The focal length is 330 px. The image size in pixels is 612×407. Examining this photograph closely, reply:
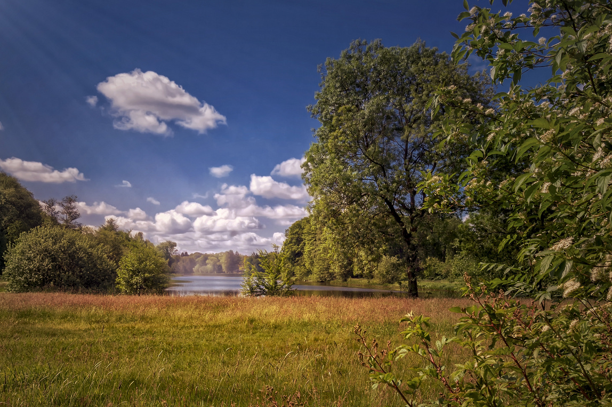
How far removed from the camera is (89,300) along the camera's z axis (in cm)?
1509

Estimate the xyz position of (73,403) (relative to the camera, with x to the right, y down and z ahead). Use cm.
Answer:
(-292, 249, 426)

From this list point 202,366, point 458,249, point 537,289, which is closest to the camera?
point 537,289

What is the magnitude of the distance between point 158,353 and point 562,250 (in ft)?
25.4

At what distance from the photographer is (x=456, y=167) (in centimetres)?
597

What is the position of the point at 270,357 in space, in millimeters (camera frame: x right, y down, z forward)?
(-750, 3132, 6984)

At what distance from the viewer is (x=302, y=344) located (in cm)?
829

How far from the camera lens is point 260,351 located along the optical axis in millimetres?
7527

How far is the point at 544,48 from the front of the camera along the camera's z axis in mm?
2461

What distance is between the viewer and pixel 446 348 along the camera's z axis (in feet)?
25.9

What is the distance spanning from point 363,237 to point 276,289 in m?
6.44

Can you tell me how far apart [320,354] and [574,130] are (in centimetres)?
644

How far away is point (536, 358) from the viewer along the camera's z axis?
1.79 m

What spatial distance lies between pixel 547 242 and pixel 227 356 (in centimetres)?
653

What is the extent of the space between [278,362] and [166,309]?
8.88m

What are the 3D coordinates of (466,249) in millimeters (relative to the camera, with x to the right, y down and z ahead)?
(4152, 1160, 8616)

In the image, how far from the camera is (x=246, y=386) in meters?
5.09

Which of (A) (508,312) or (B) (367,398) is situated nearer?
(A) (508,312)

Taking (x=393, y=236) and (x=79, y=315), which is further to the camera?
(x=393, y=236)

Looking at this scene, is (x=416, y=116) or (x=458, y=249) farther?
(x=458, y=249)

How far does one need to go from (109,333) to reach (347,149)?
13.2 metres

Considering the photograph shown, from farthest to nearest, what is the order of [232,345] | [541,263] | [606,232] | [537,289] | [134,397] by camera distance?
[232,345], [134,397], [537,289], [606,232], [541,263]

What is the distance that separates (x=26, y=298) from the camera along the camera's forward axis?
1503cm
